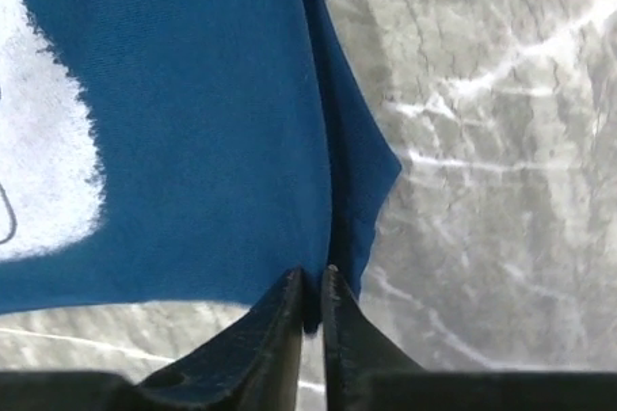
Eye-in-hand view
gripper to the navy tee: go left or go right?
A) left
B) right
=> A
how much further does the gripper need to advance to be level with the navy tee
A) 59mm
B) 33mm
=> A
